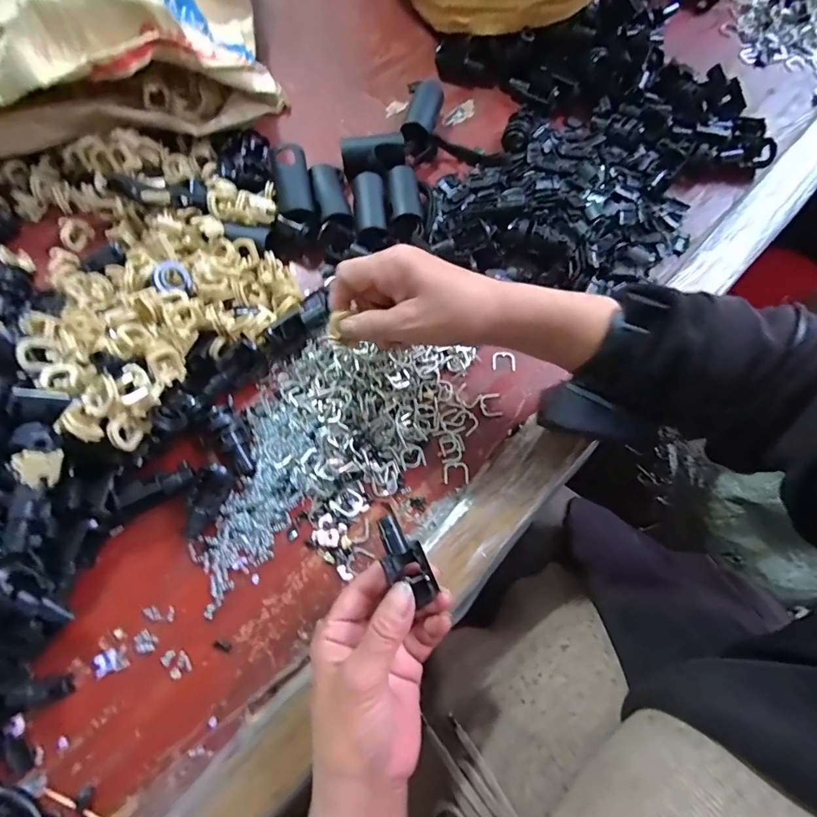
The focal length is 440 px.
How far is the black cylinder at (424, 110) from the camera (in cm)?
43.8
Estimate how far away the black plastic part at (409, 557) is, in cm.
25.2
